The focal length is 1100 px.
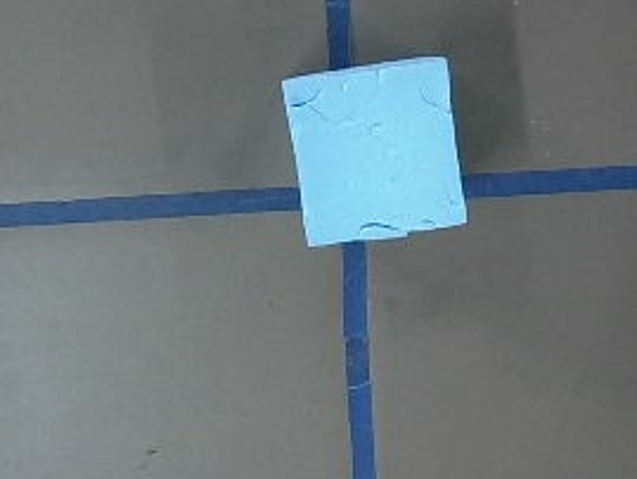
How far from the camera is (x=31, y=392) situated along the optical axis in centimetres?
48.0

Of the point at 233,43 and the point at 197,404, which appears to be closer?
the point at 233,43

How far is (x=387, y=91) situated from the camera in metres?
0.40

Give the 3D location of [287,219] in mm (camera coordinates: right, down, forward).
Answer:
(-13, -8, 464)

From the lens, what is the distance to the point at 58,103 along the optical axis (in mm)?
454

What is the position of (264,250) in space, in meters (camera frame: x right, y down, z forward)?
(-0.023, 0.005, 0.466)

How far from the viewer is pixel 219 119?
1.494 feet

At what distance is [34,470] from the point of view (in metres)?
0.49

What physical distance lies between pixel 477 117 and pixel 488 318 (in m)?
0.09

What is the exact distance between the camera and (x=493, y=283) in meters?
0.47

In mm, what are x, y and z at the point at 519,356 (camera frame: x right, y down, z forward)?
(87, 51, 475)

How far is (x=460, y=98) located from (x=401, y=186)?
72mm

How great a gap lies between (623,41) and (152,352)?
0.23 meters

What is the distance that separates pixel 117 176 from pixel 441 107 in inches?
5.70

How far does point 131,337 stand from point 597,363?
7.96 inches

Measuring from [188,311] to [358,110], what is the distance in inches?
5.08

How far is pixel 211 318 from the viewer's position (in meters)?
0.47

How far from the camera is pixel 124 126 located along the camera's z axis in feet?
1.50

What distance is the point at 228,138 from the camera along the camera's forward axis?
1.499 ft
